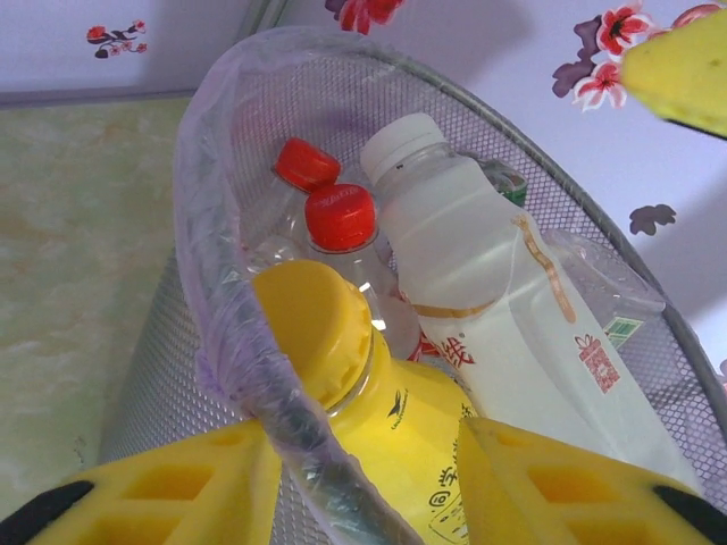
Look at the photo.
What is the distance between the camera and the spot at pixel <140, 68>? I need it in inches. It's 20 in away.
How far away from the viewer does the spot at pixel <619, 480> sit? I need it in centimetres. The depth is 6 cm.
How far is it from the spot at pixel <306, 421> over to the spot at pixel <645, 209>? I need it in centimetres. Just about 49 cm.
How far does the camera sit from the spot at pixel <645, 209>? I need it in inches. That's 18 in.
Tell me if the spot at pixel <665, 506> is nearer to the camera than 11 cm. Yes
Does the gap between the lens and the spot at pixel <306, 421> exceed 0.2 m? No
